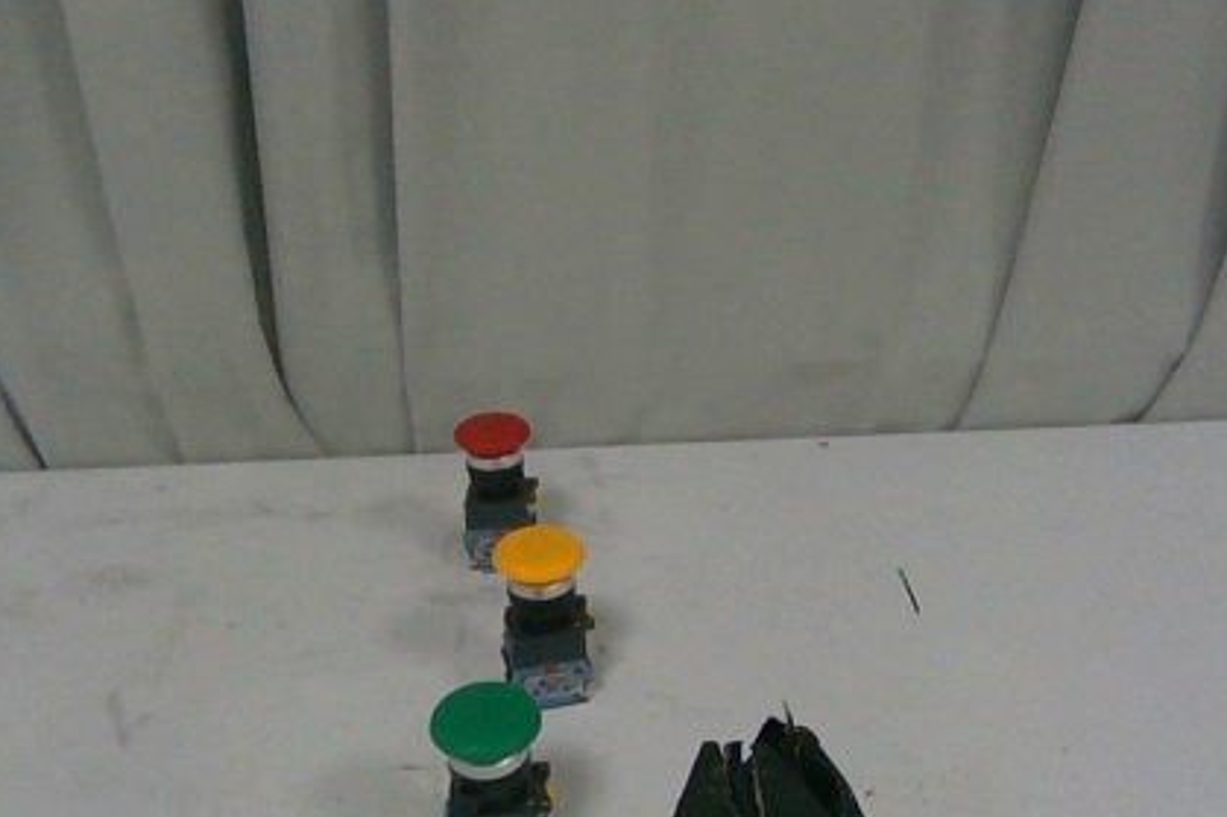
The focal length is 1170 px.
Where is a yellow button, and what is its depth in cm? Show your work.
Location: (546, 554)
Opposite edges: (494, 563), (584, 549)
Apparent size = √((584 - 494)² + (563 - 549)²) = 91 px
True size ≈ 3.8 cm
Distance from the camera = focal length · true size / apparent size = 1170 · 3.8 / 91 = 48.9 cm
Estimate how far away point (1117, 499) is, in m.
0.649
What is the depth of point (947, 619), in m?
0.562
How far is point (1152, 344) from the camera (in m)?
0.673
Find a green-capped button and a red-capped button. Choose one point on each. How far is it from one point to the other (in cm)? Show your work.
Green-capped button: pixel (487, 721), depth ≈ 39.9 cm
Red-capped button: pixel (493, 431), depth ≈ 58.3 cm
Offset across the image ≈ 11.1 cm
Depth offset = 58.3 - 39.9 = 18.4 cm
Straight-line distance = √(offset across the image² + depth offset²) = √(11.1² + 18.4²) = 21.5 cm
